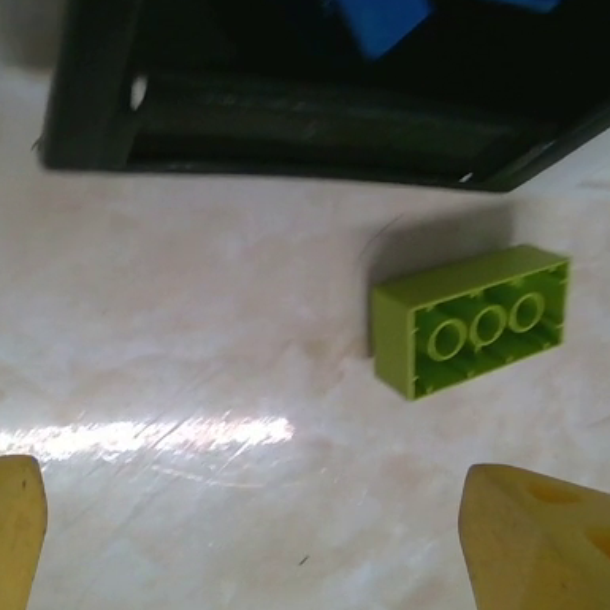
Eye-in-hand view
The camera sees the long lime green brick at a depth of 18.7 cm.
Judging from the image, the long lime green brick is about 6.6 cm long.
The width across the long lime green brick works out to 3.6 cm.
